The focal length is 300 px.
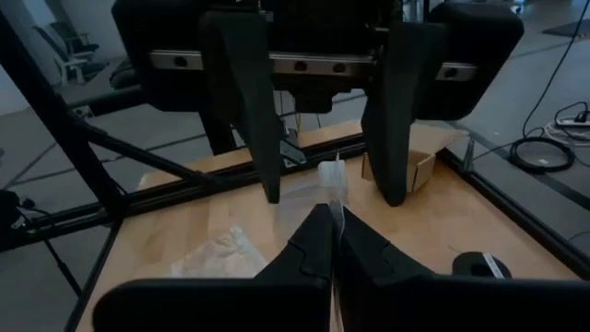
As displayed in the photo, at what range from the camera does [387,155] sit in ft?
0.37

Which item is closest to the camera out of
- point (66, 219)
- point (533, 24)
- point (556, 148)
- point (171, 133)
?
point (66, 219)

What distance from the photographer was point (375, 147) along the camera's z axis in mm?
132

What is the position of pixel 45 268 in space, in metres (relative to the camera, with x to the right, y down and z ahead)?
(-1.335, 0.535, 1.567)

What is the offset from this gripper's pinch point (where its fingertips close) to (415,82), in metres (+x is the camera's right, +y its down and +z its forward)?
(0.039, -0.055, 0.018)

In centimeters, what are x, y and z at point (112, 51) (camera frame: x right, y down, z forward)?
(-281.5, -177.0, 451.0)

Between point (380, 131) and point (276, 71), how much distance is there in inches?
2.53

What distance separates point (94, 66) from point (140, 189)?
3795 mm

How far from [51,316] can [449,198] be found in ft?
5.51

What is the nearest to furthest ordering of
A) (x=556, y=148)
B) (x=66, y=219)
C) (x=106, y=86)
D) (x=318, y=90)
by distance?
(x=318, y=90) < (x=66, y=219) < (x=106, y=86) < (x=556, y=148)

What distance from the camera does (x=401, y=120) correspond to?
11.8 centimetres

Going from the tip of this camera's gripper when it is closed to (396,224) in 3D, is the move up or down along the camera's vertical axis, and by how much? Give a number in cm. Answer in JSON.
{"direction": "down", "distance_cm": 8.1}

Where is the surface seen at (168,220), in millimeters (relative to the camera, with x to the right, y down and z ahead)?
(-279, 114, 642)

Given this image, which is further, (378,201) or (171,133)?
(171,133)

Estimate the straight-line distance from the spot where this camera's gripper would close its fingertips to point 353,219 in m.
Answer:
0.02

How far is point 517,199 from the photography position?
145.6 centimetres

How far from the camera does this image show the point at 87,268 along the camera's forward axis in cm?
59.4

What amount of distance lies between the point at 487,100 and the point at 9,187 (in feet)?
13.04

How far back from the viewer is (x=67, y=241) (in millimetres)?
650

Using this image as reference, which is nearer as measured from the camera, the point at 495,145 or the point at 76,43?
the point at 495,145

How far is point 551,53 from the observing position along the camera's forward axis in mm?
2851

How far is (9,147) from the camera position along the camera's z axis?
329.1cm

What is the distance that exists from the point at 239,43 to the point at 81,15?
5.51 m

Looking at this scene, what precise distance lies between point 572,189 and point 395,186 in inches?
73.67

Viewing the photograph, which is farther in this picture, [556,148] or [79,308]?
[556,148]

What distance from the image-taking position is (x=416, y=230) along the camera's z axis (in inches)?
19.90

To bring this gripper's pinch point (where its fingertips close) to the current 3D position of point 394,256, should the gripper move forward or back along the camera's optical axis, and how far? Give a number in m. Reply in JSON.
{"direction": "back", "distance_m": 0.043}
